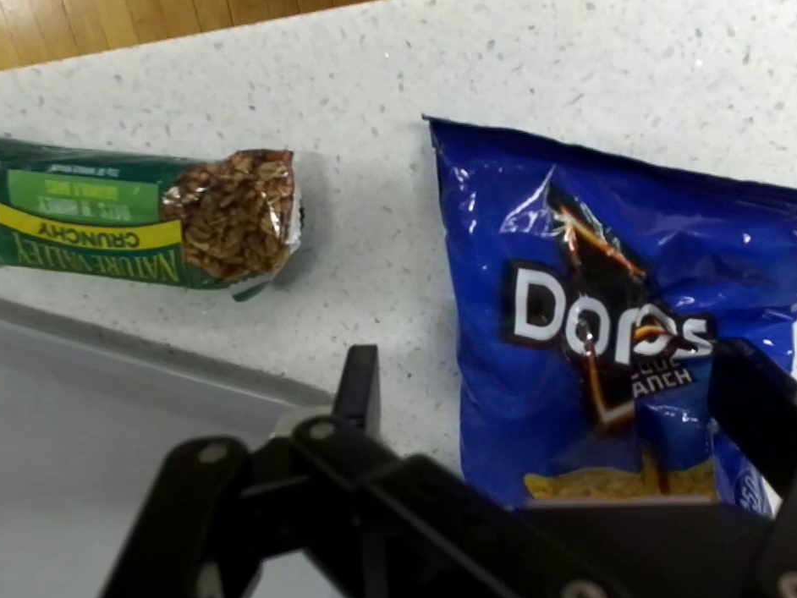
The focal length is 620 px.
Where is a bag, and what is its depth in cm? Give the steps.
Position in the image: (173, 221)
Opposite edges: (96, 274), (107, 152)
Size in the image = sqrt((107 - 96)**2 + (274 - 152)**2) = 122 px
Real size ~ 4.1 cm
Depth = focal length * real size / size in the image = 620 * 4.1 / 122 = 20.8 cm
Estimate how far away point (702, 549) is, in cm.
8.4
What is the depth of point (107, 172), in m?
0.200
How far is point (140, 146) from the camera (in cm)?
21.6
